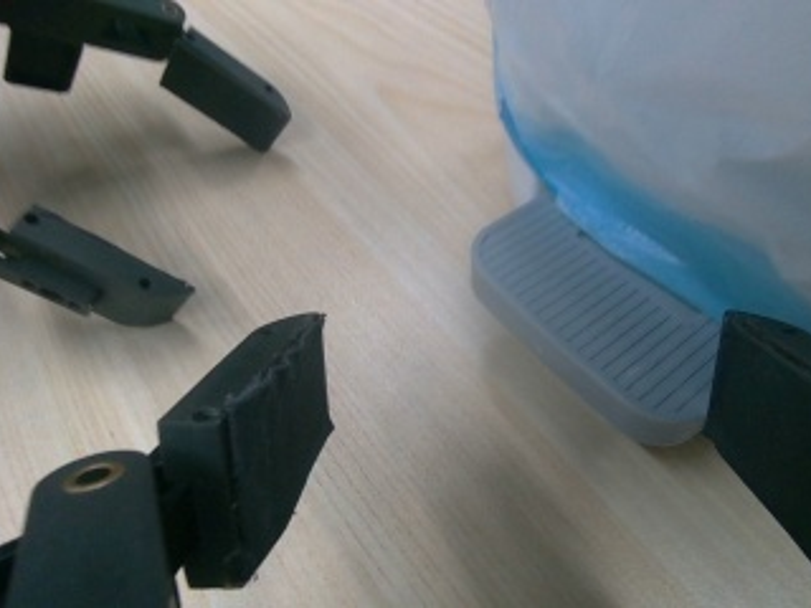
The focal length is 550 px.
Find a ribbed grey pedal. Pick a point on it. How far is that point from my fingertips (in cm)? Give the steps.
Where the fingertips would meet: at (511, 335), depth: about 11.2 cm
Ribbed grey pedal: at (612, 333), depth: about 12.8 cm
Forward = object depth - fingertip depth = 12.8 - 11.2 = 1.6 cm
Right of the fingertips: about 2.5 cm
Down from the fingertips: about 0.0 cm
Straight-line distance = sqrt(forward^2 + right^2 + down^2) = sqrt(1.6^2 + 2.5^2 + 0.0^2) = 3.0 cm
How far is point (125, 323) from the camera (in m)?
0.150
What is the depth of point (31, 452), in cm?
13.9
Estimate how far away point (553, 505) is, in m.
0.132
